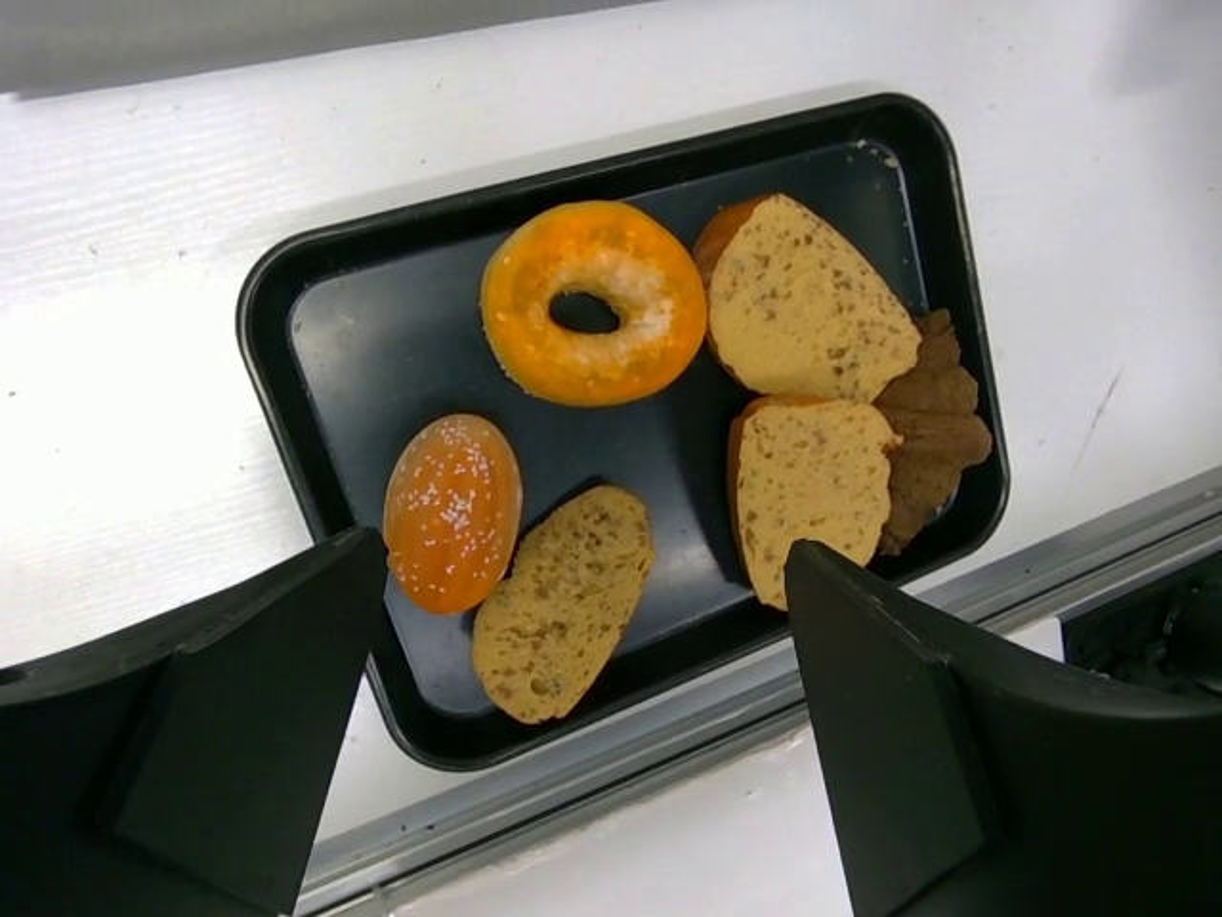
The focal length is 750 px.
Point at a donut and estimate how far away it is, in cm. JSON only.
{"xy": [604, 249], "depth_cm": 30.3}
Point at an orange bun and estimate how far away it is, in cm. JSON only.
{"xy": [451, 516], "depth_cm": 29.1}
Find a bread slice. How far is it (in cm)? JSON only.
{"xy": [554, 621], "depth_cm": 32.9}
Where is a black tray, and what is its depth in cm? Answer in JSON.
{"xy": [358, 316], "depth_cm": 31.4}
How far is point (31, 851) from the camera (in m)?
0.06
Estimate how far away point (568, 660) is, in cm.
32.3
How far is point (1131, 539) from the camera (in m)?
0.47
